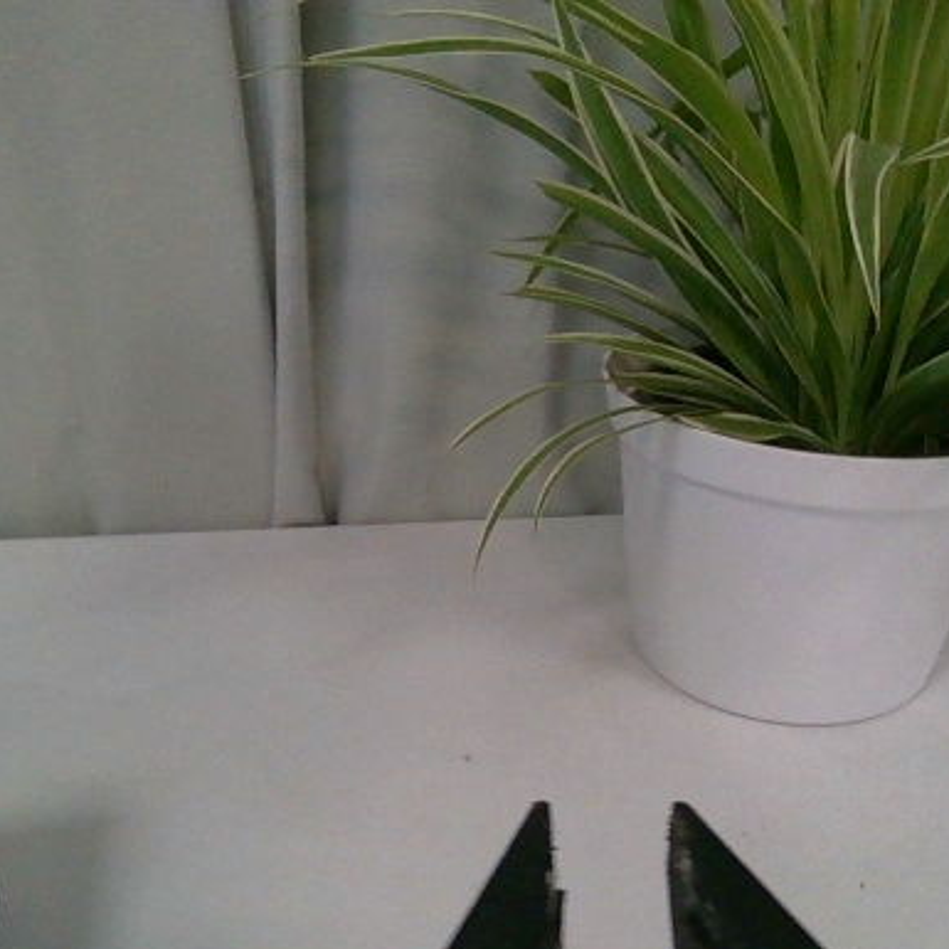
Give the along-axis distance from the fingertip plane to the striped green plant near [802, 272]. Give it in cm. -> 28.6 cm.
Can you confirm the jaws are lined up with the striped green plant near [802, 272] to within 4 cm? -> No.
